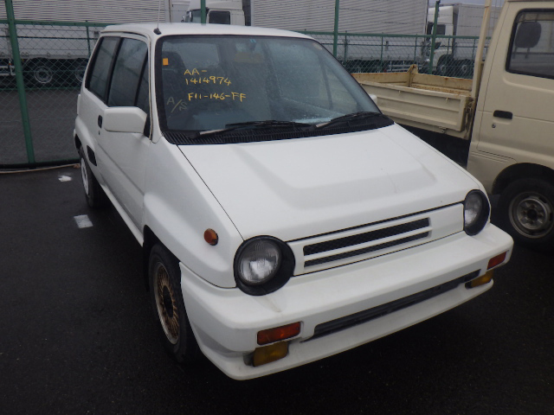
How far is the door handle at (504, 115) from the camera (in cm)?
324.7
